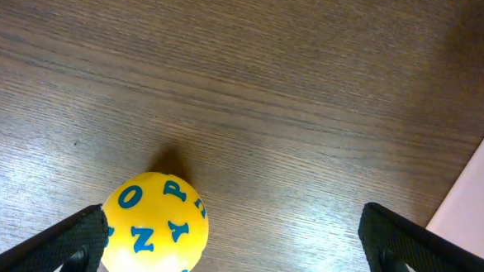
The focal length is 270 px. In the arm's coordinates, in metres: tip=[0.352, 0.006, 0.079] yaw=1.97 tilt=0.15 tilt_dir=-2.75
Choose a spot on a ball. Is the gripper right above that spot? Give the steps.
Ball: pixel (154, 207)
Going straight down, the gripper lands at: (234, 132)
Offset right in the picture ≈ -0.042 m
Offset up in the picture ≈ -0.025 m
Picture right, in the arm's axes = (cos(yaw), sin(yaw)) = (cos(1.97), sin(1.97)) = (-0.389, 0.921)
Picture up, in the arm's axes = (-sin(yaw), cos(yaw)) = (-0.921, -0.389)
Move = offset right × picture right + offset up × picture up = -0.042 × (-0.389, 0.921) + (-0.025) × (-0.921, -0.389) = (0.039, -0.029) m
New position = tip + move = (0.352, 0.006) + (0.039, -0.029) = (0.391, -0.023) m
Length of the move = √(0.039² + (-0.029)²) = 0.049 m
Lined up (within 0.02 m)? 0.049 ≥ 0.02, so no
